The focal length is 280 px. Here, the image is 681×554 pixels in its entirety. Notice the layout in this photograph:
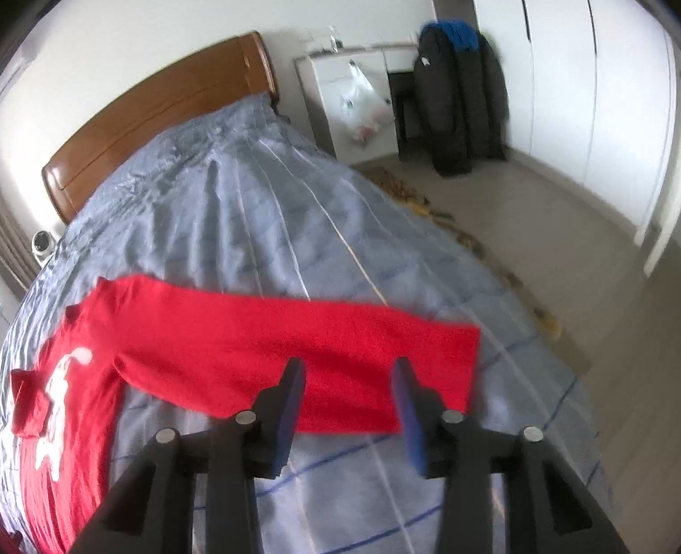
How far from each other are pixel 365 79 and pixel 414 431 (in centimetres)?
155.0

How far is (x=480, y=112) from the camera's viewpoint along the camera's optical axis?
1228 millimetres

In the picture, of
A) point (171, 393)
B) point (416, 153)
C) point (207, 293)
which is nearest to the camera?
point (171, 393)

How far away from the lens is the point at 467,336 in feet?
0.479

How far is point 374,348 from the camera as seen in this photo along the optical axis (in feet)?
0.535

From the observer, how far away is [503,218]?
1.075m

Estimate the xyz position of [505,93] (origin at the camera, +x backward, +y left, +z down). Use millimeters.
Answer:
(-1211, -1022, -1179)

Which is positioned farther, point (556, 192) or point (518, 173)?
point (518, 173)

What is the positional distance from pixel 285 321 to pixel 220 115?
1.440m

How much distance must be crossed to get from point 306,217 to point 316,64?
4.276ft

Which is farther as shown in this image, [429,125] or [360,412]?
[429,125]

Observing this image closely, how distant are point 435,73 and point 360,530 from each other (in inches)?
65.50

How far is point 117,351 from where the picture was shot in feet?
0.744

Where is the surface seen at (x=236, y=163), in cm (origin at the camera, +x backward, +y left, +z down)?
(-51.2, 21.7, -23.9)

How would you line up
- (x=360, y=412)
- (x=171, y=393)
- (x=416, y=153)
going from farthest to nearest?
(x=416, y=153), (x=171, y=393), (x=360, y=412)

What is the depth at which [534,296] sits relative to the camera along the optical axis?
76.8 cm

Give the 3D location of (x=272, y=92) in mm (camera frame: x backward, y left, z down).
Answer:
(-1359, 414, -1124)

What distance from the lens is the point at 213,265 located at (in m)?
0.296

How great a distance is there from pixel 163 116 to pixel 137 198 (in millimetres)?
792

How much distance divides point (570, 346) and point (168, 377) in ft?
3.162

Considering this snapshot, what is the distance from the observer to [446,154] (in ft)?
4.608

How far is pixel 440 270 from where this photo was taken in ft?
0.673

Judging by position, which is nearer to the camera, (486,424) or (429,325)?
(486,424)
